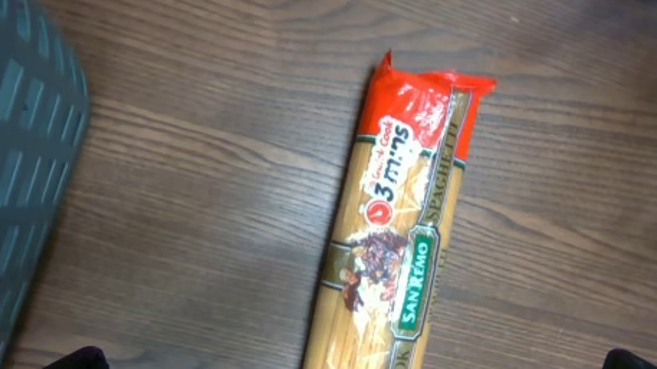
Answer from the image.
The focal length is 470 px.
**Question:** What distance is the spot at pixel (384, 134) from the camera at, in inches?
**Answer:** 12.5 in

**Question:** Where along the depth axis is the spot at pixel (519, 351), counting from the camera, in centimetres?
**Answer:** 36.0 cm

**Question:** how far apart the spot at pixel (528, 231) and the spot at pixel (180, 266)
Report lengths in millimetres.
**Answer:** 268 mm

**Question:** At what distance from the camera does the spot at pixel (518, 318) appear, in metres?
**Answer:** 0.361 m

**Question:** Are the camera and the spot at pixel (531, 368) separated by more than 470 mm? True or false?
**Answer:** False

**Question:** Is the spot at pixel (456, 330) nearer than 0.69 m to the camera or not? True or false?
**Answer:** True

